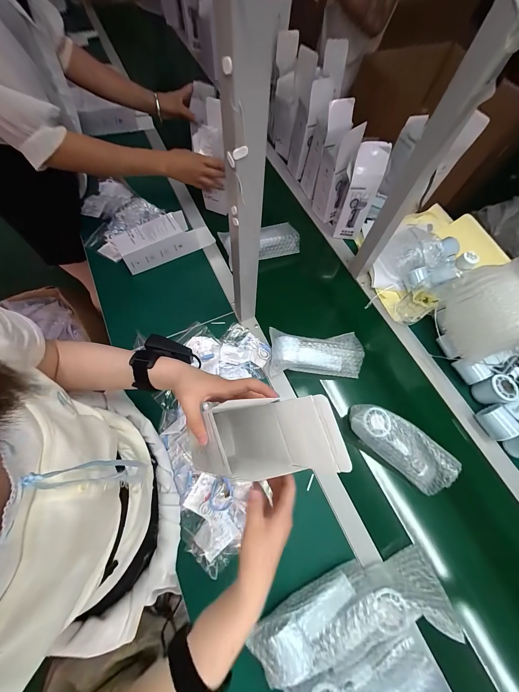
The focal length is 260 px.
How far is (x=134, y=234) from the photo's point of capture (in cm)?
64.1

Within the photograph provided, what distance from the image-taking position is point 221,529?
463 mm

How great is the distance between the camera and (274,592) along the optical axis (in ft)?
1.464

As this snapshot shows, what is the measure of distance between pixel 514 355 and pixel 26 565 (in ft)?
2.886

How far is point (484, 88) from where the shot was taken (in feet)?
1.123

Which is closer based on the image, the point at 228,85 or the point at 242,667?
the point at 228,85

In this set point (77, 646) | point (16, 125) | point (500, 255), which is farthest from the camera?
point (500, 255)

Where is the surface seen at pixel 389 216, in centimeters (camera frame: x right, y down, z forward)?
(26.4, -26.3, 52.4)

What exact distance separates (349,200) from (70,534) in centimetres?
78.2

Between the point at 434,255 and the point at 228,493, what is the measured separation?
729mm

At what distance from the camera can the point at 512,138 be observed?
1.302 m

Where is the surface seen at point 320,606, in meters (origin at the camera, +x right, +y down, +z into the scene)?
(0.094, 0.403, 0.398)

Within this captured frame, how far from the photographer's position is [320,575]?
447 mm

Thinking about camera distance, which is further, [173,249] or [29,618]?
[173,249]

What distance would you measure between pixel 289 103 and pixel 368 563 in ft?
3.889

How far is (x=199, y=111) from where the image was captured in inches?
28.09

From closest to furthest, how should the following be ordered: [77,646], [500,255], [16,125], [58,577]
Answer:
[58,577]
[77,646]
[16,125]
[500,255]

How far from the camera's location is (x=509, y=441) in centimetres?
52.0

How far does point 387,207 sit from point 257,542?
605 mm

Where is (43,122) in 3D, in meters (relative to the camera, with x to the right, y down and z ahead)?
(-0.373, -0.386, 0.445)

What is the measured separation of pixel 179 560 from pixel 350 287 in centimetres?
86.2

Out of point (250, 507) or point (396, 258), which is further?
point (396, 258)

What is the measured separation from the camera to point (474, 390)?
577mm
